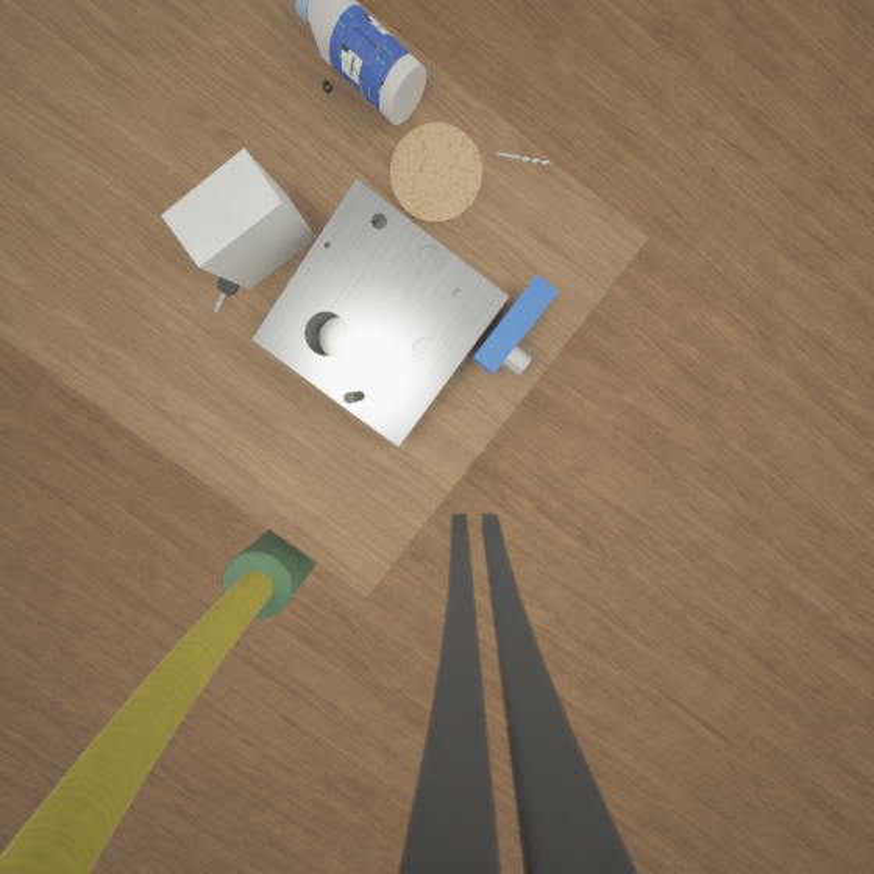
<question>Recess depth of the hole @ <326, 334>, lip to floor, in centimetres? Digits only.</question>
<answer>4.9</answer>
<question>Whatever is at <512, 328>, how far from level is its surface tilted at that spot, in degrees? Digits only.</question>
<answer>0</answer>
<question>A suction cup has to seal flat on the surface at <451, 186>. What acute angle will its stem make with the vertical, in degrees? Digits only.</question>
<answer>0</answer>
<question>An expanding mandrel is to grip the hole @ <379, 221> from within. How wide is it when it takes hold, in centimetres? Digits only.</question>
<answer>1.6</answer>
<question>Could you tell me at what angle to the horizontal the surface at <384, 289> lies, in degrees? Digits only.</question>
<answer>0</answer>
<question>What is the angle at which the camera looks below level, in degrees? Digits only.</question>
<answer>82</answer>
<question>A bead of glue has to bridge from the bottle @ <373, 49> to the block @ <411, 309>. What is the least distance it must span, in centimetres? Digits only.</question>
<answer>7.4</answer>
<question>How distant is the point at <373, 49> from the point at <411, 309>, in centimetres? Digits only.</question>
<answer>24.3</answer>
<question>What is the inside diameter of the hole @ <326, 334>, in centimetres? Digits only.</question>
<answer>4.7</answer>
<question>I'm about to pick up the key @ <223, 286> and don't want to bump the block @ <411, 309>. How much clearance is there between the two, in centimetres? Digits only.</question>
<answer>6.8</answer>
